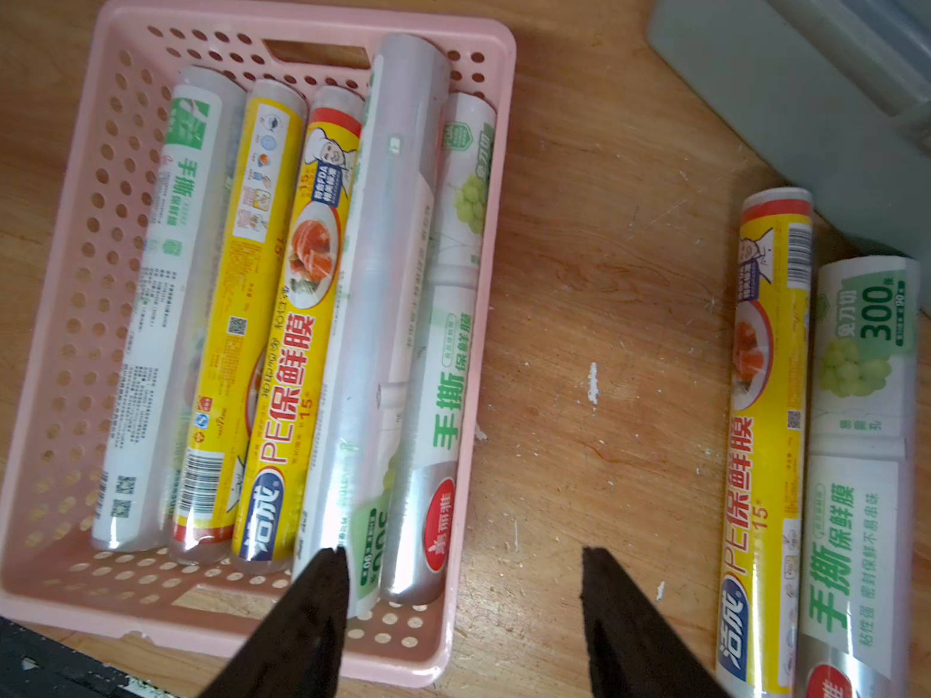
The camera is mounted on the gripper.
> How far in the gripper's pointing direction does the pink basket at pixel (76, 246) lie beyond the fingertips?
7.0 in
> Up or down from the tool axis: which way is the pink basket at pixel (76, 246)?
up
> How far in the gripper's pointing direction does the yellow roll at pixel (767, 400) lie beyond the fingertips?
5.9 in
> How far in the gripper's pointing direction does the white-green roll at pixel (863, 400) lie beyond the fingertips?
5.6 in
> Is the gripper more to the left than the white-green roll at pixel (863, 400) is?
yes
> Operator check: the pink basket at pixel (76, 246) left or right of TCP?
left
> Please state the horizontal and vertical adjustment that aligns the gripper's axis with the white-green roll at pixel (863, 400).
9.3 in right, 1.8 in down
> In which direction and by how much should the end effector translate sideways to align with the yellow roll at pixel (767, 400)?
7.2 in right
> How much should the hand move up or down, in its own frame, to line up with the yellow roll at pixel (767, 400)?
2.0 in down
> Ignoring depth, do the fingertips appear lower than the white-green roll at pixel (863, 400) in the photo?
yes
